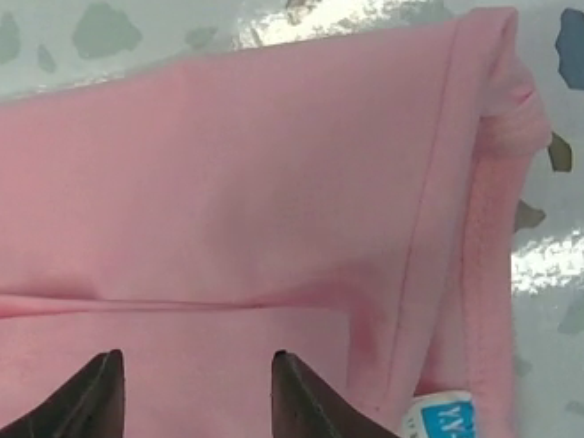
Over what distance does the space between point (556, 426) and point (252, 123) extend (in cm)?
11.9

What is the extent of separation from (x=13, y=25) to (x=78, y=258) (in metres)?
0.069

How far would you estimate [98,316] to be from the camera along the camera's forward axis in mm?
195

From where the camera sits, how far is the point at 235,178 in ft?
0.620

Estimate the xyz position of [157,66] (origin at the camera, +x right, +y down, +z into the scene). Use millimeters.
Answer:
(-38, -42, 195)

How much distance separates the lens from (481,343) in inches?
7.81

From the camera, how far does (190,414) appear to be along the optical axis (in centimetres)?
18.9

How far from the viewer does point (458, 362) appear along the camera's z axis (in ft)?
0.657

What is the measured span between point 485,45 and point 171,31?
0.265 feet

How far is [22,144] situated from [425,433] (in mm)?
144

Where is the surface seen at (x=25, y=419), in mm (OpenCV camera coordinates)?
(-40, 30, 98)

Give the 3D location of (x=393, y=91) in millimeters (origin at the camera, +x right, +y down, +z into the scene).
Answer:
(24, -31, 180)

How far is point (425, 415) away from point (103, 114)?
4.91 inches

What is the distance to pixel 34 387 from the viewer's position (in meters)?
0.196

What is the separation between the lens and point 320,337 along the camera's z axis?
184 millimetres

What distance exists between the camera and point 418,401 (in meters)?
0.198

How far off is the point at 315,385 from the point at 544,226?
0.316 feet

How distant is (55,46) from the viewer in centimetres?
19.8
